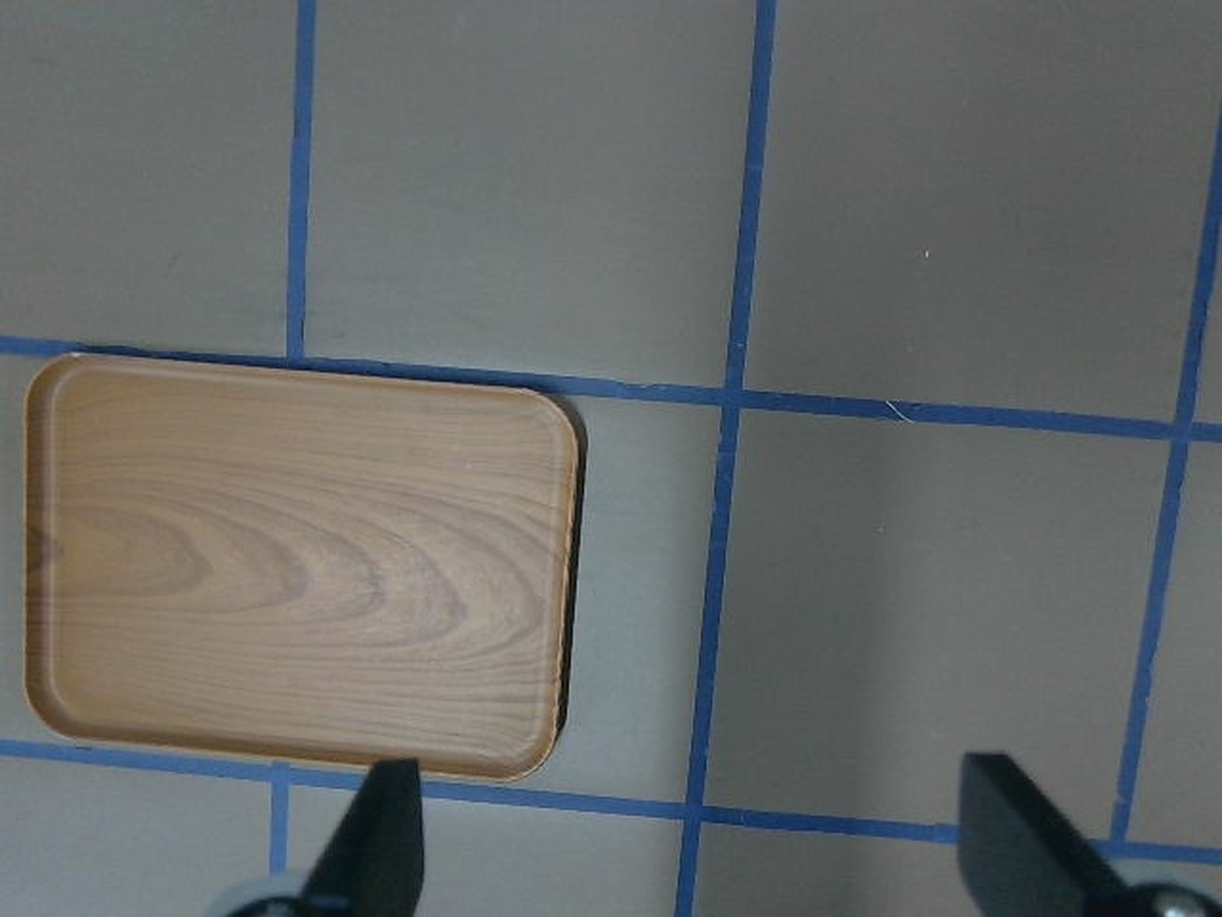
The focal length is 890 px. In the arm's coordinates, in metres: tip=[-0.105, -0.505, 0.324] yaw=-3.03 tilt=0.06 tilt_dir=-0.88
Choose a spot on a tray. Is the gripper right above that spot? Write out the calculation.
Tray: at (296, 564)
Spot straight below the gripper: (662, 525)
Gap right in the picture: about -0.208 m
Gap up in the picture: about -0.018 m
Picture right, in the arm's axes = (cos(yaw), sin(yaw)) = (cos(-3.03), sin(-3.03)) = (-0.994, -0.111)
Picture up, in the arm's axes = (-sin(yaw), cos(yaw)) = (0.111, -0.994)
Move = gap right * picture right + gap up * picture up = -0.208 * (-0.994, -0.111) + (-0.018) * (0.111, -0.994) = (0.205, 0.041) m
Target = tip + move = (-0.105, -0.505) + (0.205, 0.041) = (0.100, -0.464) m
Distance to move = sqrt(0.205^2 + 0.041^2) = 0.209 m
Lined up (within 0.02 m)? 0.209 >= 0.02, so no
